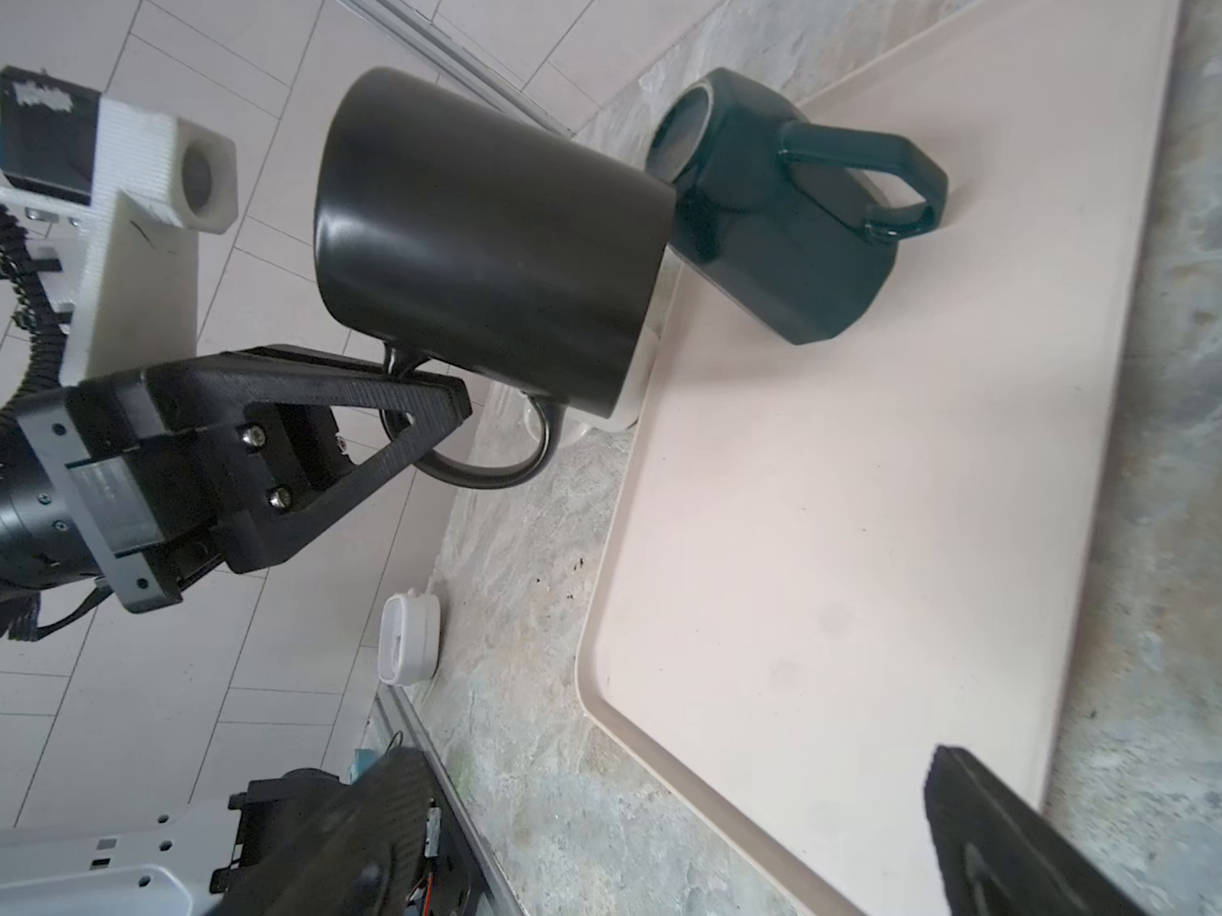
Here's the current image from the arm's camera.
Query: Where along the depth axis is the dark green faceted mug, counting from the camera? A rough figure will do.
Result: The estimated depth of the dark green faceted mug from the camera is 247 millimetres.
